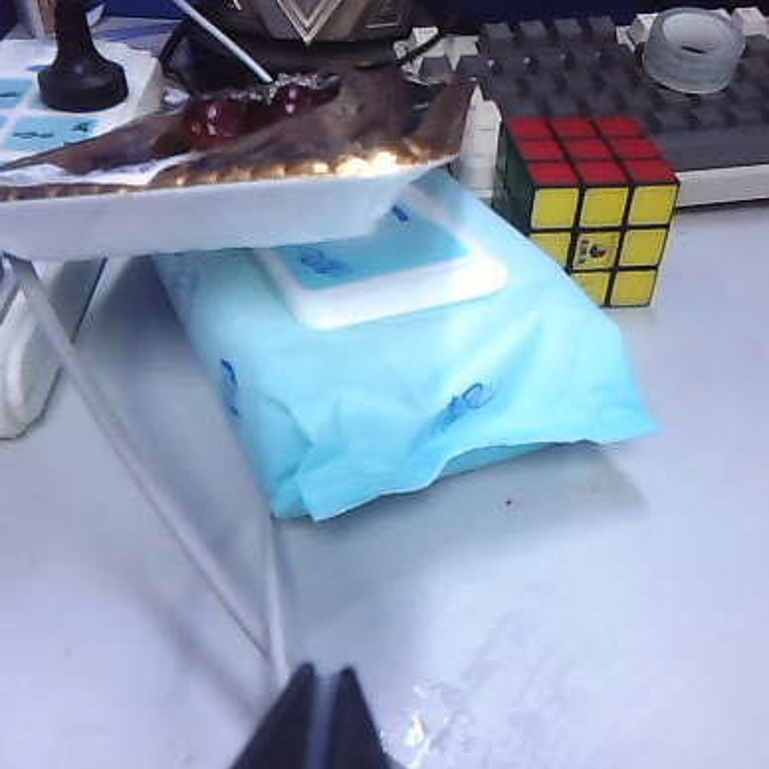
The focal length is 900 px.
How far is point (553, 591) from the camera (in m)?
0.25
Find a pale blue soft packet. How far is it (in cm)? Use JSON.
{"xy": [353, 415], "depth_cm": 23.7}
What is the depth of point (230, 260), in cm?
29.0
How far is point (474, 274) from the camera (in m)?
0.28
